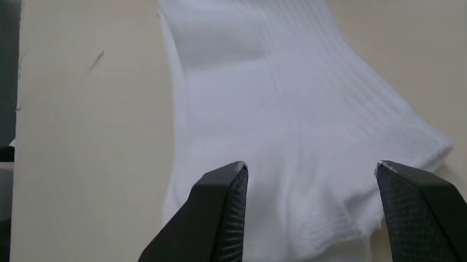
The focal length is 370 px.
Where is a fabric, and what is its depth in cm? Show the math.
Position in the image: (274, 94)
Edges: (175, 117), (412, 109)
Span in the image = sqrt((412 - 175)^2 + (117 - 109)^2) = 237 px
True span: about 10.7 cm
Depth = focal length * true span / span in the image = 370 * 10.7 / 237 = 16.7 cm
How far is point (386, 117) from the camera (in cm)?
15.3
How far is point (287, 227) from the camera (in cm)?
12.7
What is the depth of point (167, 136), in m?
0.17
